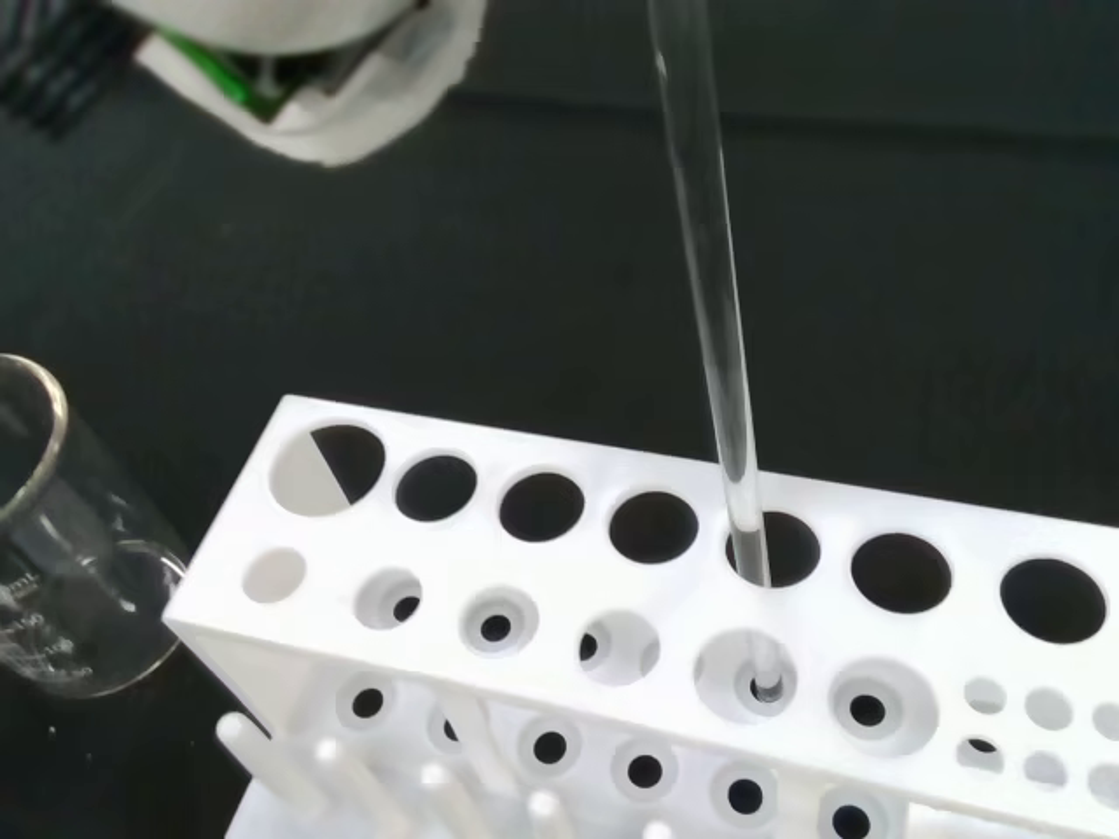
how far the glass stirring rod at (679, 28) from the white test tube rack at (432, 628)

Approx. 14.7 centimetres

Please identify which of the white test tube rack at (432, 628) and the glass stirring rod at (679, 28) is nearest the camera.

The glass stirring rod

